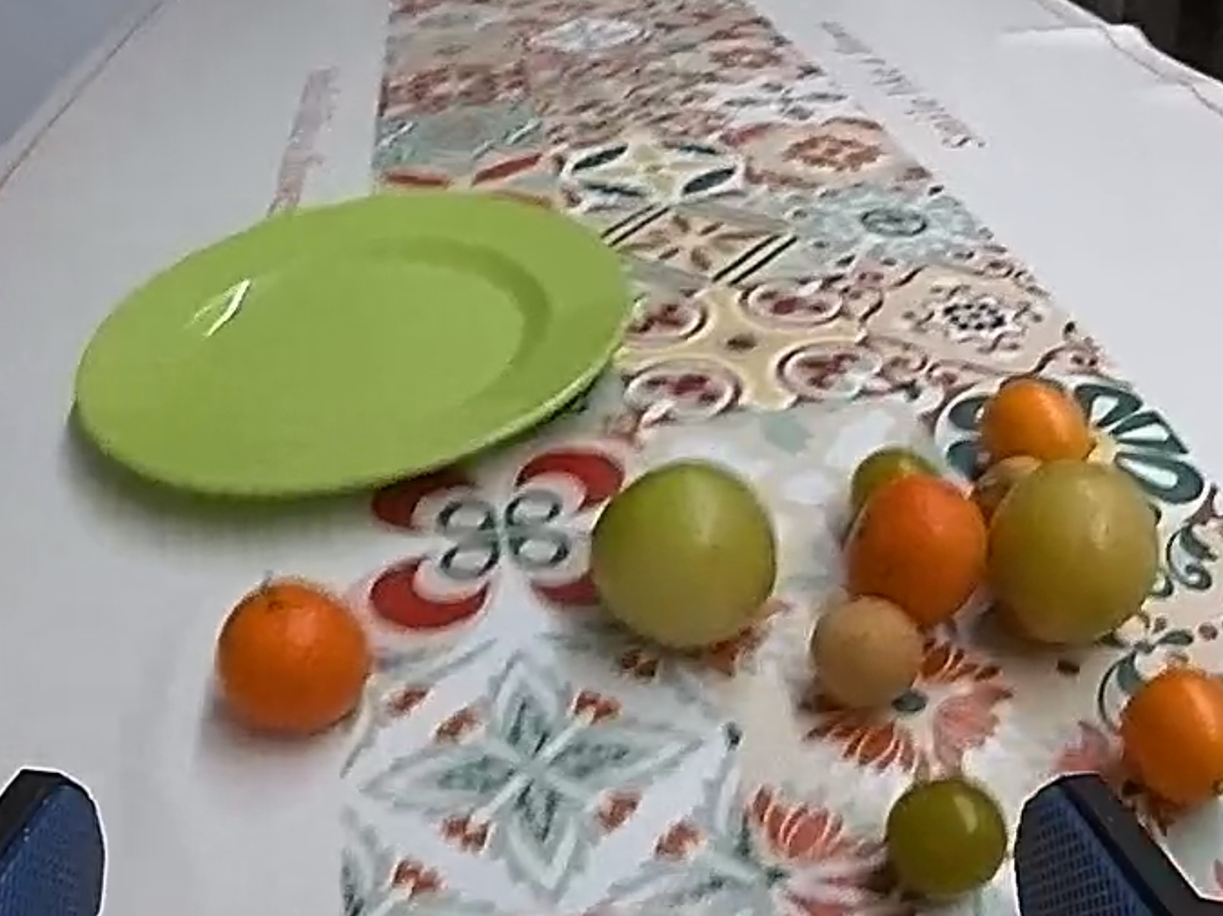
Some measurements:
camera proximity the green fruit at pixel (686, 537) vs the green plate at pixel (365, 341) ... green fruit
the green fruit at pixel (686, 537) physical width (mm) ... 47
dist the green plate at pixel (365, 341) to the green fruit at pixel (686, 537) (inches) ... 8.1
